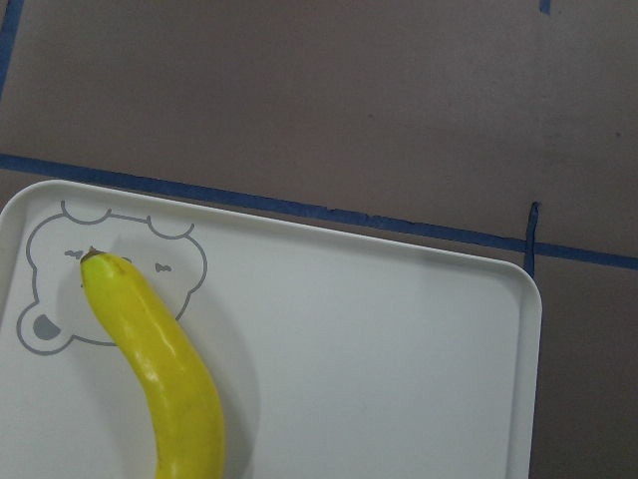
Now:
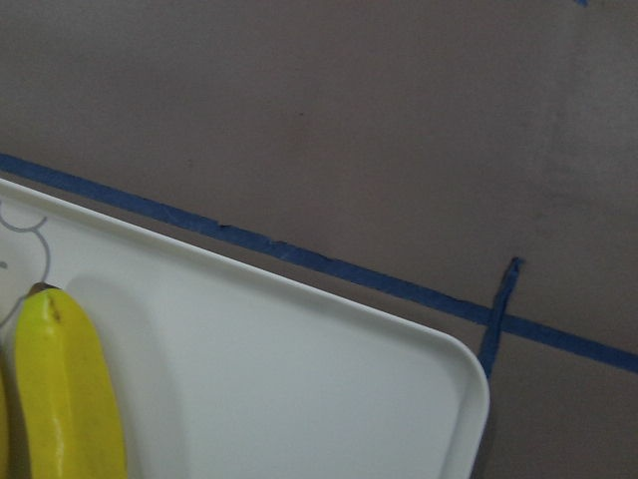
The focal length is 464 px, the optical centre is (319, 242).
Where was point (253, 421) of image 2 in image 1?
[386, 348]
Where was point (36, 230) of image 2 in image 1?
[187, 235]
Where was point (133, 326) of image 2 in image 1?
[283, 297]
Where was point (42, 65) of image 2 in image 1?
[154, 98]
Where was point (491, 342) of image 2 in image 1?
[530, 263]
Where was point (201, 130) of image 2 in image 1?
[299, 137]
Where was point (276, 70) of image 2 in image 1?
[345, 83]
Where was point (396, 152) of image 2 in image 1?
[443, 136]
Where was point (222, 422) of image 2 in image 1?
[364, 353]
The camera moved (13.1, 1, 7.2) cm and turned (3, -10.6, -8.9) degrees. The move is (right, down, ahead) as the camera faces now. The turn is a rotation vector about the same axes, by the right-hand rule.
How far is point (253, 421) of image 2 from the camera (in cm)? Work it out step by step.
In image 1: (386, 348)
Lens distortion: small
Without the rotation = (386, 348) rotated by (-3, 10.6, 8.9) degrees = (458, 396)
Disparity in x = 458 - 253 = 205 px
Pixels from centre = 458 - 319 = 139 px
Depth = (focal length × move right - pixels from centre × move ahead) / disparity = (464 × 13.1 - 139 × 7.2) / 205 = (6078.4 - 1000.8) / 205 = 5077.6 / 205 = 24.8 cm
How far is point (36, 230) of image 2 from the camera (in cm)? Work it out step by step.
In image 1: (187, 235)
Lens distortion: small
Without the rotation = (187, 235) rotated by (-3, 10.6, 8.9) degrees = (277, 246)
Disparity in x = 277 - 36 = 241 px
Pixels from centre = 277 - 319 = -42 px
Depth = (focal length × move right - pixels from centre × move ahead) / disparity = (464 × 13.1 - (-42) × 7.2) / 241 = (6078.4 - (-302.4)) / 241 = 6380.8 / 241 = 26.5 cm
